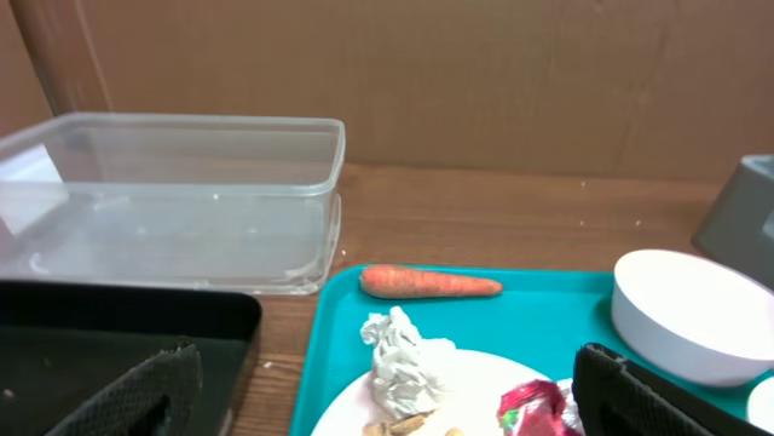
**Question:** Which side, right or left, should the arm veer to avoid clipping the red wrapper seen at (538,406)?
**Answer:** left

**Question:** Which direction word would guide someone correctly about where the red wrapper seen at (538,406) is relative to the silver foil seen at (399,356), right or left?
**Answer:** right

